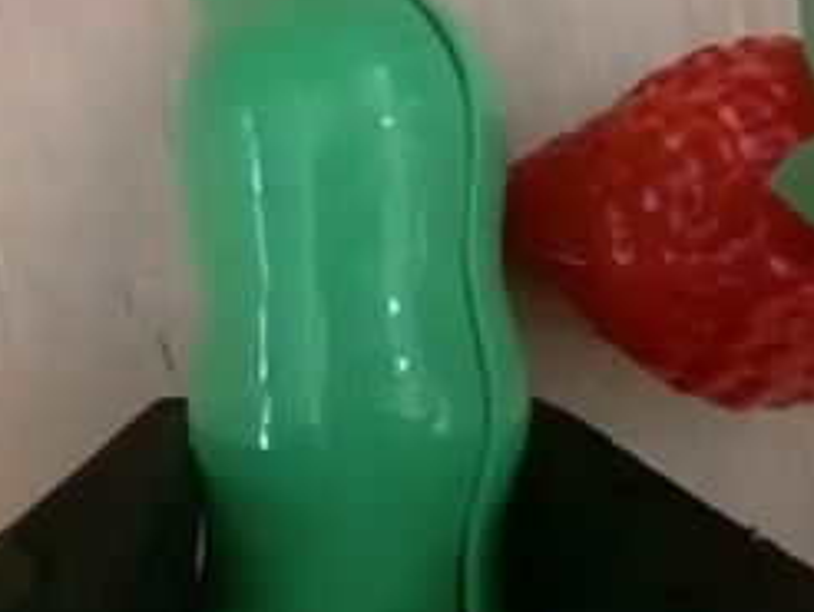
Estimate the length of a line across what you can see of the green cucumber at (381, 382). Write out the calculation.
Physical size: about 2.7 cm
Opposite edges: (194, 384), (525, 382)
Size in the image = sqrt((525 - 194)^2 + (384 - 382)^2) = 331 px
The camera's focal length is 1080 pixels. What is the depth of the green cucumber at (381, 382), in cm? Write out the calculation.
Distance from the camera = focal length * physical size / size in the image = 1080 * 2.7 / 331 = 8.8 cm
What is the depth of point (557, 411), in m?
0.099
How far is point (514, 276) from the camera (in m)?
0.099
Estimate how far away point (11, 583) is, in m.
0.067
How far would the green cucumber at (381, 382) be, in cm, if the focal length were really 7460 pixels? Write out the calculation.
Distance from the camera = focal length * physical size / size in the image = 7460 * 2.7 / 331 = 60.9 cm
